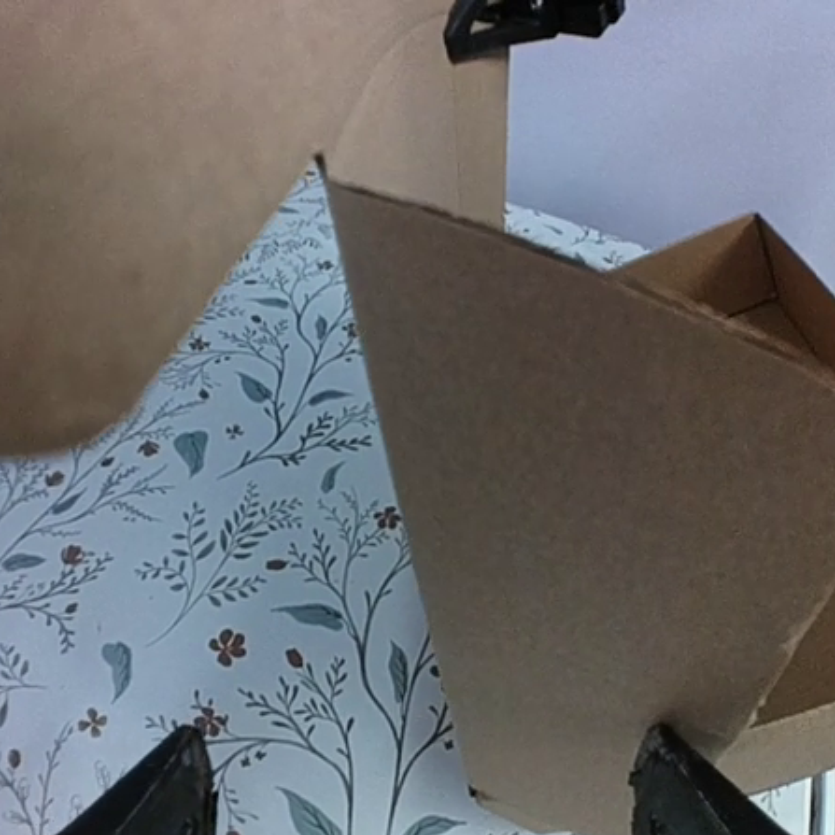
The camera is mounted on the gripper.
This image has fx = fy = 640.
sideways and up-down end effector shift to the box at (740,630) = Right by 41 mm, up by 33 mm
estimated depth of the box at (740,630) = 73 mm
